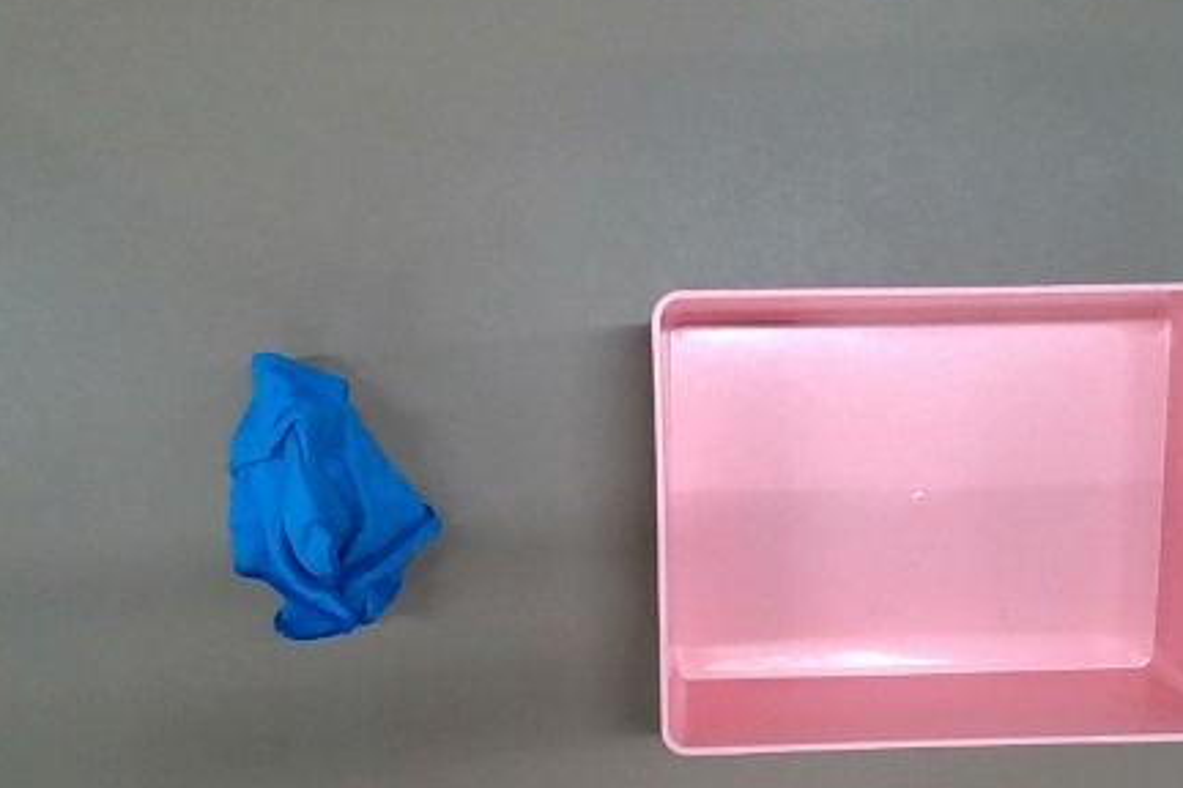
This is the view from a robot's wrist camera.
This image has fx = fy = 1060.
Distance of the pink bin seen at (965, 515) from the lens? Answer in centimetres. 63.2
What's the camera depth reading for the cloth seen at (327, 521)? Answer in centimetres. 57.4
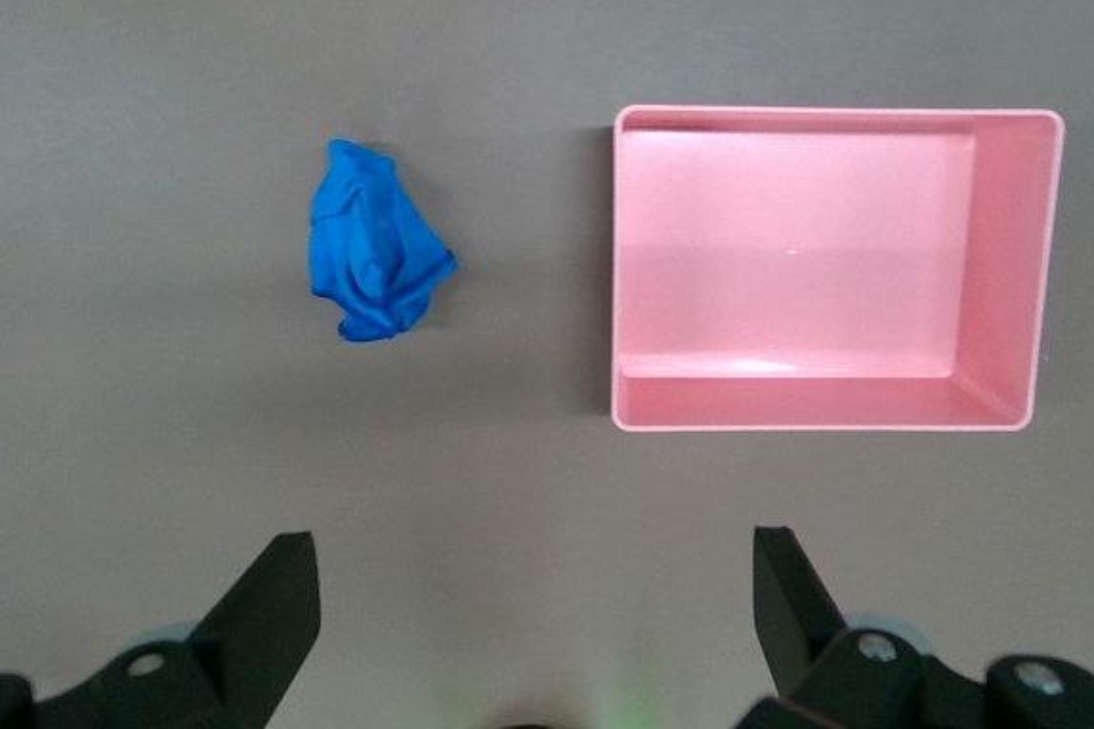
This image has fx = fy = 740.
Distance of the cloth seen at (378, 260) from the lens? Answer in centimetres. 56.5
What's the camera depth reading for the pink bin seen at (833, 270)? Answer in centimetres. 62.7
